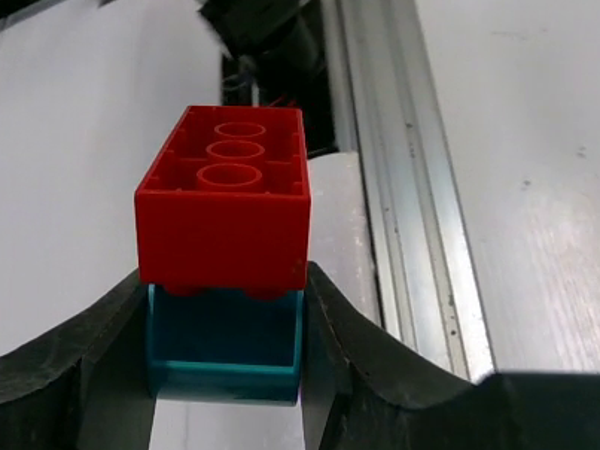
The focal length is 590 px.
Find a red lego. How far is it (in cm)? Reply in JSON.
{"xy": [221, 200], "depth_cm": 10.2}
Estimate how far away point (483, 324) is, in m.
0.365
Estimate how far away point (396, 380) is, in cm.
7.4
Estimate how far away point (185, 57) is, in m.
0.635
